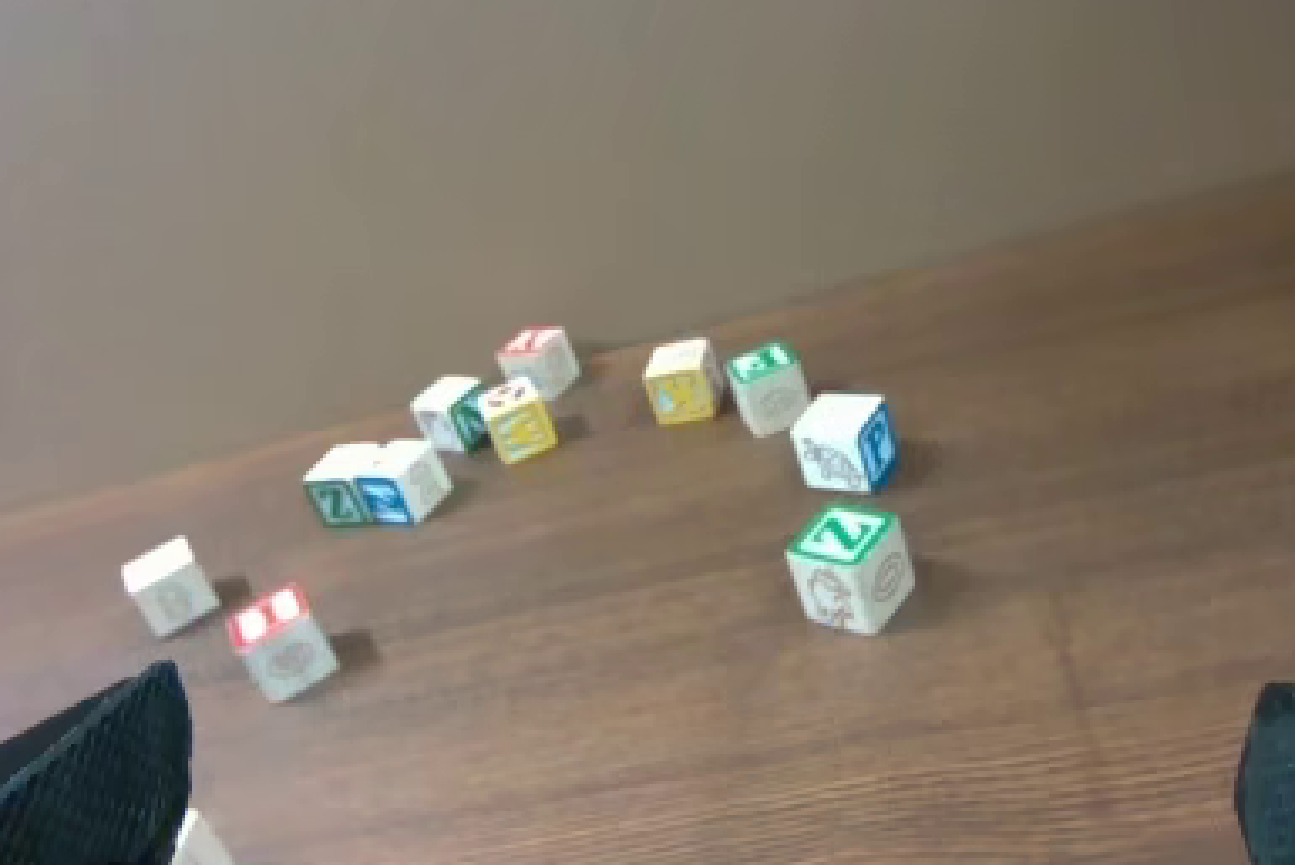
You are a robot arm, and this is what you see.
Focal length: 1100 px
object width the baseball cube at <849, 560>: 4.1 cm
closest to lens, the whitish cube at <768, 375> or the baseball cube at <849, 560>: The baseball cube
